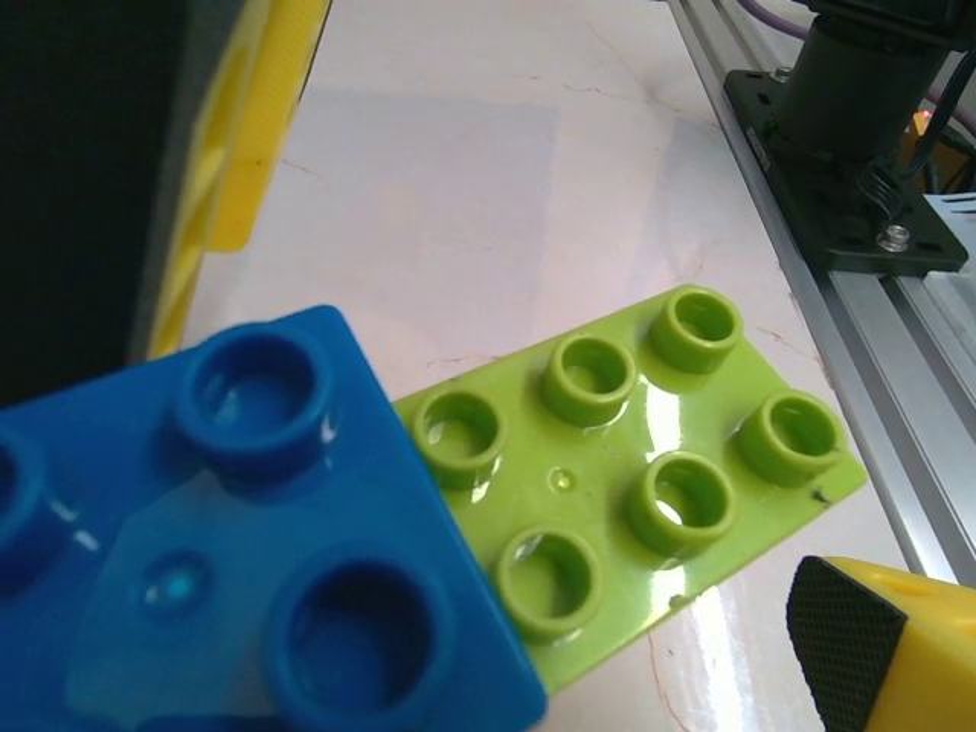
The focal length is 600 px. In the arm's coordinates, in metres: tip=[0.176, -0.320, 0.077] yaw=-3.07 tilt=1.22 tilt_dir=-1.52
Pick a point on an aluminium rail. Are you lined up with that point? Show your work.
Aluminium rail: at (854, 305)
Spot straight below the gripper: (498, 588)
Error right in the image ~ 0.153 m
Error up in the image ~ 0.150 m
Image right, in the arm's axes = (cos(yaw), sin(yaw)) = (cos(-3.07), sin(-3.07)) = (-0.997, -0.072)
Image up, in the arm's axes = (-sin(yaw), cos(yaw)) = (0.072, -0.997)
Move = error right * image right + error up * image up = 0.153 * (-0.997, -0.072) + 0.150 * (0.072, -0.997) = (-0.142, -0.161) m
Goal = tip + move = (0.176, -0.320) + (-0.142, -0.161) = (0.034, -0.481) m
Length of the move = sqrt((-0.142)**2 + (-0.161)**2) = 0.215 m
Lined up (within 0.02 m)? 0.215 >= 0.02, so no
